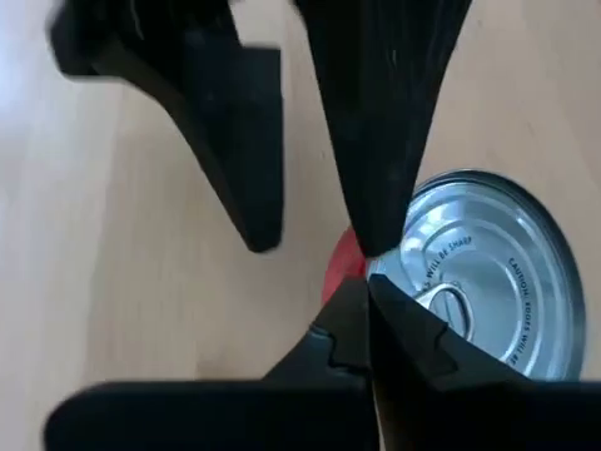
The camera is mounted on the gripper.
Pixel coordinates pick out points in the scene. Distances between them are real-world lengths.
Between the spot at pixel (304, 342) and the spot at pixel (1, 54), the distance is 27.7 cm.
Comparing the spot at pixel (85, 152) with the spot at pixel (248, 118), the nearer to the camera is the spot at pixel (248, 118).
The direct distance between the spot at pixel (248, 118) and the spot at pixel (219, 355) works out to 9.3 cm.
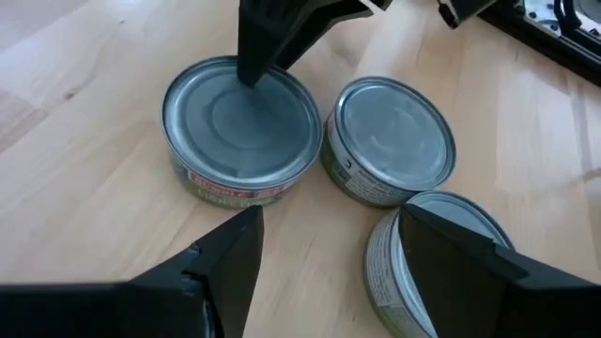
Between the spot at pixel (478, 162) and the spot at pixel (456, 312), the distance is 21.2 cm.
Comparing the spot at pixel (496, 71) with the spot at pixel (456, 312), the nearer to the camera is the spot at pixel (456, 312).
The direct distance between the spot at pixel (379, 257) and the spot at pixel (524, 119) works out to 24.8 cm.
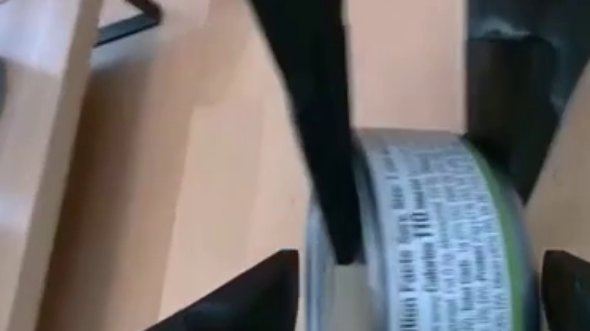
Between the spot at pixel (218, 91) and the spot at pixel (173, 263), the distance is 8.6 cm.
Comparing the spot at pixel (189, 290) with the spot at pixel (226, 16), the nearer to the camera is the spot at pixel (189, 290).
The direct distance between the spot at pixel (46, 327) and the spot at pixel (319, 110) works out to 25.3 cm.
